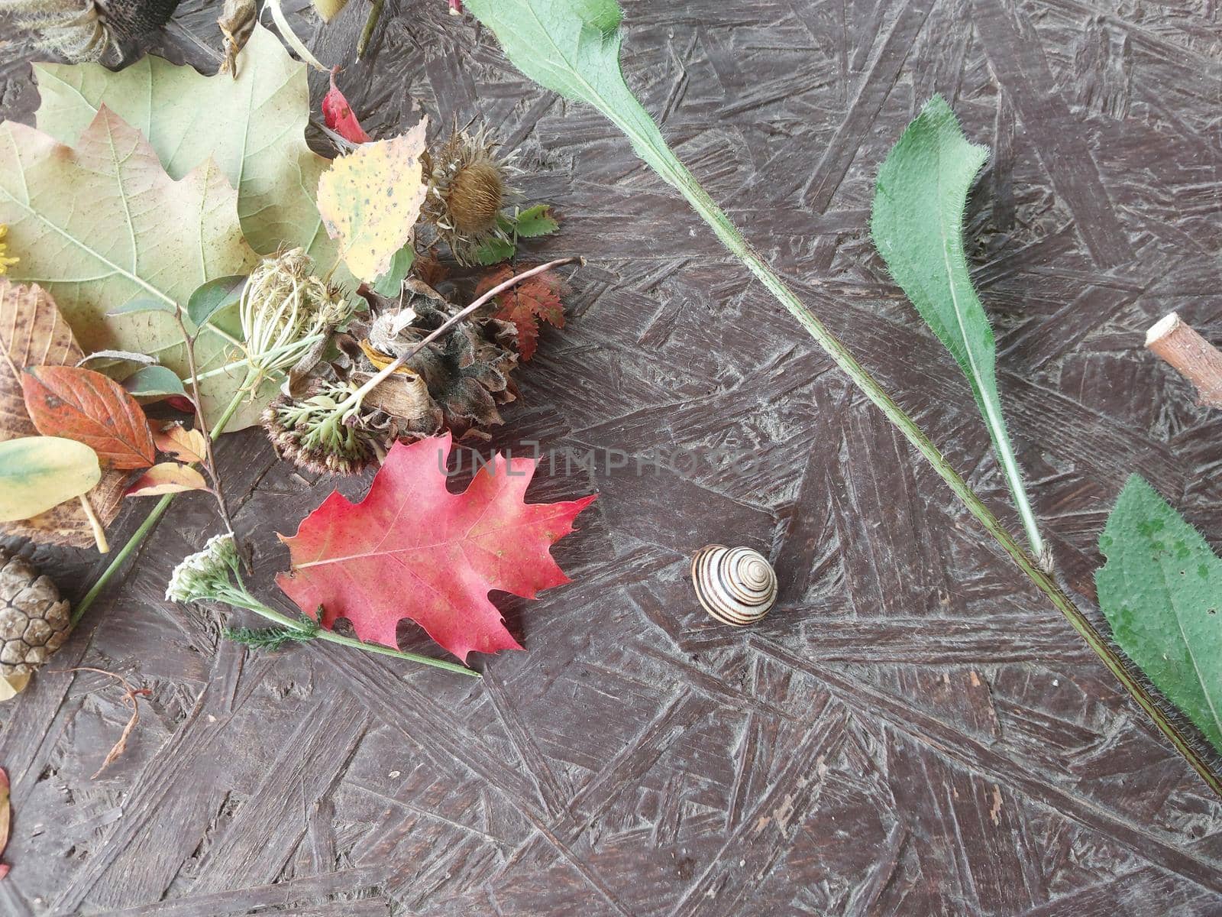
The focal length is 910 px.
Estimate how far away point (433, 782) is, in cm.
23.6
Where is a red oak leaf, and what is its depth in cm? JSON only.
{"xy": [428, 549], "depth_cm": 22.7}
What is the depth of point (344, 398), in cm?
22.0
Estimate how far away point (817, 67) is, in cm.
24.6
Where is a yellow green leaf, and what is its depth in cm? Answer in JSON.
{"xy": [214, 134], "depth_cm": 23.6}
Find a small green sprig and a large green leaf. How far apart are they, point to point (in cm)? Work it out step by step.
Small green sprig: pixel (234, 592), depth ≈ 23.0 cm
Large green leaf: pixel (944, 260), depth ≈ 22.7 cm
Offset in the image plane ≈ 19.6 cm
Depth offset = 23.0 − 22.7 = 0.3 cm
Straight-line distance = √(offset in the image plane² + depth offset²) = √(19.6² + 0.3²) = 19.6 cm
